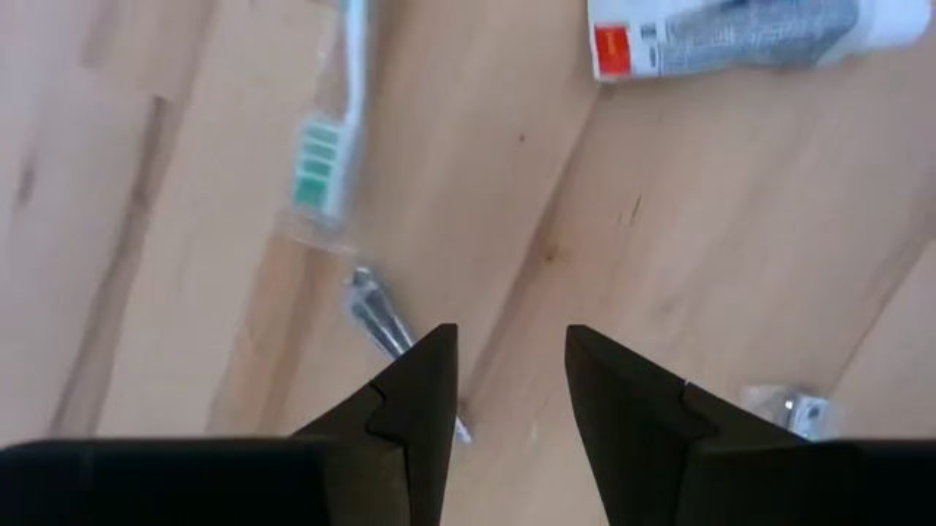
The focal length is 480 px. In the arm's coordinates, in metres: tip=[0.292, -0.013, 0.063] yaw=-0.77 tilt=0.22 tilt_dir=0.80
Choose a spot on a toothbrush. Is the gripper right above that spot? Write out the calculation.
Toothbrush: pixel (332, 138)
Where the gripper would land: (499, 294)
Error right in the image ≈ -0.057 m
Error up in the image ≈ 0.057 m
Image right, in the arm's axes = (cos(yaw), sin(yaw)) = (cos(-0.77), sin(-0.77)) = (0.718, -0.696)
Image up, in the arm's axes = (-sin(yaw), cos(yaw)) = (0.696, 0.718)
Move = error right × image right + error up × image up = -0.057 × (0.718, -0.696) + 0.057 × (0.696, 0.718) = (-0.001, 0.081) m
Target = tip + move = (0.292, -0.013) + (-0.001, 0.081) = (0.291, 0.068) m
Length of the move = √((-0.001)² + 0.081²) = 0.081 m
Lined up (within 0.02 m)? 0.081 ≥ 0.02, so no
